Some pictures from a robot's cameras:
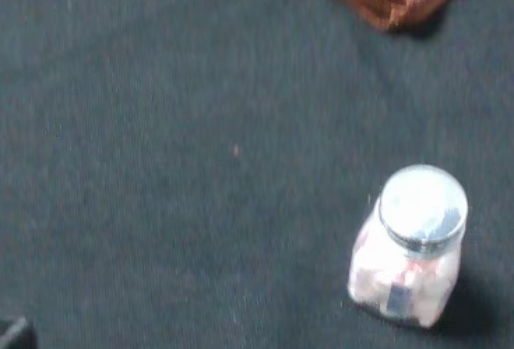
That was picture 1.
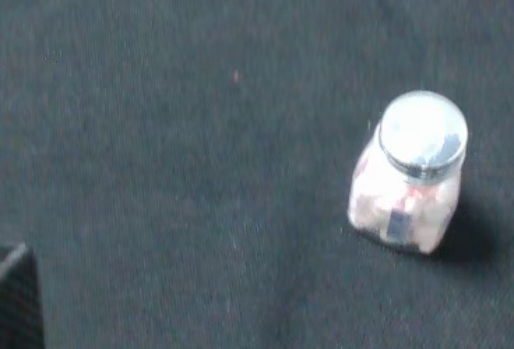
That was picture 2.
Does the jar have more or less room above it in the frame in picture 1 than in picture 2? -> More
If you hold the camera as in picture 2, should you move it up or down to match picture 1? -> Up
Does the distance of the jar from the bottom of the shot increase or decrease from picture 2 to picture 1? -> Decrease
